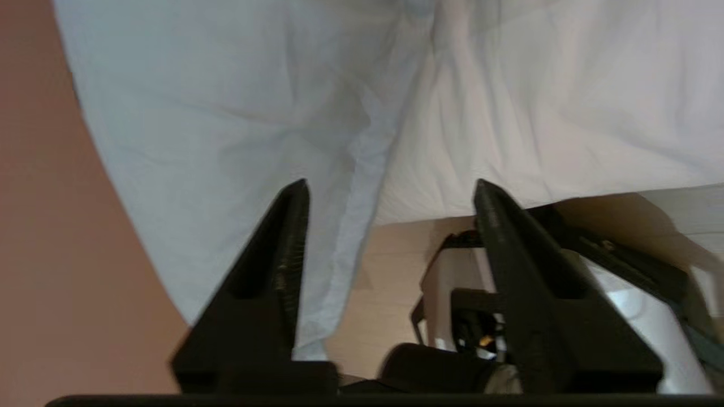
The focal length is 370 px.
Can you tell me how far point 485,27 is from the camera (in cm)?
21.2

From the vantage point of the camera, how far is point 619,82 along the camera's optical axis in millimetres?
184

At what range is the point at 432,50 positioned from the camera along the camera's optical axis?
23.9 cm

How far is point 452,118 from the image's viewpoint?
0.25 m

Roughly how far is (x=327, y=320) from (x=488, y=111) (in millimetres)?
185

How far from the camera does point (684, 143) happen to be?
18.1cm

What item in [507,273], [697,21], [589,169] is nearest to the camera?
[507,273]

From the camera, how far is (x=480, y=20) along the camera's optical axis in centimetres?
21.2

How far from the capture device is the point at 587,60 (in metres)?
0.19

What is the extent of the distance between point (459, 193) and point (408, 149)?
0.05 metres

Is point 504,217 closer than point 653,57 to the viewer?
Yes

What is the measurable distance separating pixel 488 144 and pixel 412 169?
6.7 centimetres

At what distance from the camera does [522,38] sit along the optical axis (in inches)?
7.96

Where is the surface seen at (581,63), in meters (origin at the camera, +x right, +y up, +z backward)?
(0.117, 0.075, -0.190)

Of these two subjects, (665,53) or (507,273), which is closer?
(507,273)

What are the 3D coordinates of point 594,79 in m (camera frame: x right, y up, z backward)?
(0.124, 0.066, -0.189)

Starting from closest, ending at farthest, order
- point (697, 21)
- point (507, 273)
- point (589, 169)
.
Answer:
point (507, 273)
point (697, 21)
point (589, 169)

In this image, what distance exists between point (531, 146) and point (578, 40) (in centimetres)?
6.4

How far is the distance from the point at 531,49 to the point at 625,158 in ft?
0.27

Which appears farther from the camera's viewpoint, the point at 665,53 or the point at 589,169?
the point at 589,169

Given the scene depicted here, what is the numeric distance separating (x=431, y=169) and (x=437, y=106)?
50 millimetres

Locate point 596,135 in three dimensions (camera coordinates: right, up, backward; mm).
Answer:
(133, 38, -203)

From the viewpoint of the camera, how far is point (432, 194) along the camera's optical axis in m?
0.30
